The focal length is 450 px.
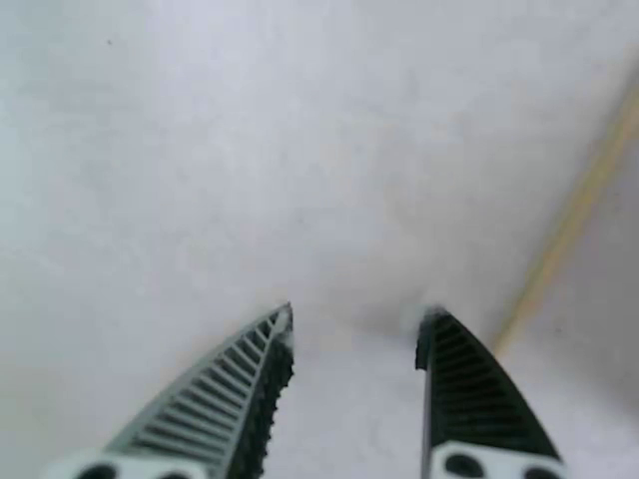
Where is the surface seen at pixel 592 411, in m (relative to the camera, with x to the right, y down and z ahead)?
(0.080, 0.050, 0.129)

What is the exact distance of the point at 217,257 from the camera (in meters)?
0.129

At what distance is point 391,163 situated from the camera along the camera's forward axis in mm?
120

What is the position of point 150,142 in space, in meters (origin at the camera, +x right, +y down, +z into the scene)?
(-0.043, -0.025, 0.124)

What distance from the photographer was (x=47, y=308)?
0.452 ft

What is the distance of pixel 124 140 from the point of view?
124mm

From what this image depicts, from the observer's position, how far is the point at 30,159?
0.128m

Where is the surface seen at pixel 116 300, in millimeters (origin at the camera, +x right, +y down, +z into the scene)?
(-57, 20, 135)

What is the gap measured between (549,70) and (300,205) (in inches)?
2.79

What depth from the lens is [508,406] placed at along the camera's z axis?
0.282 feet

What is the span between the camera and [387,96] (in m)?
0.116

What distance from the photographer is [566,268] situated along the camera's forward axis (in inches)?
4.78

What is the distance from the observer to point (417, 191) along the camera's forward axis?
4.75 inches

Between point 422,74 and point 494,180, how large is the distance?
3.3cm

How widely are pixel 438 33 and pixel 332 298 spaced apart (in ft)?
0.243

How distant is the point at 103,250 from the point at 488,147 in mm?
110

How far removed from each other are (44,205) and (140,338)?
0.155 ft

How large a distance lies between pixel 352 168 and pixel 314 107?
1.9 cm
